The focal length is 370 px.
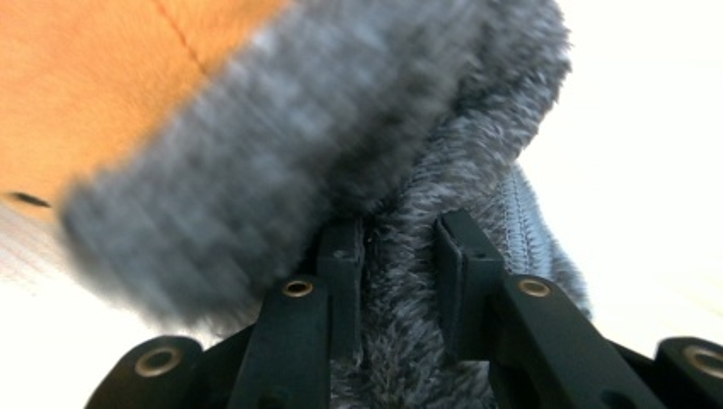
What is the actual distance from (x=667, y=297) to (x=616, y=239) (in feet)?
0.087

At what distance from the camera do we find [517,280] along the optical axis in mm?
72

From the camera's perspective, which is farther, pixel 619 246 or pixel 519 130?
pixel 619 246

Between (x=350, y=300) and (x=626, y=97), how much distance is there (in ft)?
0.488

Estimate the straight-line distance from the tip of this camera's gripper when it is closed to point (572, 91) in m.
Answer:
0.100

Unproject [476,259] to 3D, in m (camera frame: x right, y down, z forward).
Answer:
(0.023, 0.011, 0.073)

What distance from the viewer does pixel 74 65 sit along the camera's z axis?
133 millimetres

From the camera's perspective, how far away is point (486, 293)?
0.075m

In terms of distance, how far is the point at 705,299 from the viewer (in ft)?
0.441

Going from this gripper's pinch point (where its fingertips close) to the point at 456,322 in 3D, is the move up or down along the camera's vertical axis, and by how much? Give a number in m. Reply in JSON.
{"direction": "down", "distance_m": 0.018}

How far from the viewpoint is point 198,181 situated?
0.077 metres

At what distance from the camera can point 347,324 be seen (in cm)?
7.5

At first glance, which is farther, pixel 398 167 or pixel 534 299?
pixel 398 167

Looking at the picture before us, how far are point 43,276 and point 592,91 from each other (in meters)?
0.212

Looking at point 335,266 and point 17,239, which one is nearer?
point 335,266

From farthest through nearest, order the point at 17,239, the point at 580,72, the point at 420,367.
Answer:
the point at 580,72
the point at 17,239
the point at 420,367

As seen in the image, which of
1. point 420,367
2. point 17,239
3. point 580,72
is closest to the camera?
point 420,367

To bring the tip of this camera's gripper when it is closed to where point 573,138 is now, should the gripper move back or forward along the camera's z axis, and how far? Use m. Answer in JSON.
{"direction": "forward", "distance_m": 0.032}

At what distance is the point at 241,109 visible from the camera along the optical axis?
0.077 meters

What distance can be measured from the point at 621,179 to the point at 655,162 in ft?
0.057

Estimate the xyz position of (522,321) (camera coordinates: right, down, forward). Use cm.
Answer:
(2.7, 1.9, 6.1)

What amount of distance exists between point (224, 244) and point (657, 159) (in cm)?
16.3

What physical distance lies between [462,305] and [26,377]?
0.132 metres

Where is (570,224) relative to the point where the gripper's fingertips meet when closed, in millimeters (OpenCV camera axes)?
(69, 1, 25)

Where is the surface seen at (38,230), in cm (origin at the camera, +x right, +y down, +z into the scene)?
(-10.7, 0.9, 12.2)

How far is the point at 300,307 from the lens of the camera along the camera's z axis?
0.212 ft

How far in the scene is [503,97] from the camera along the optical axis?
9.1cm
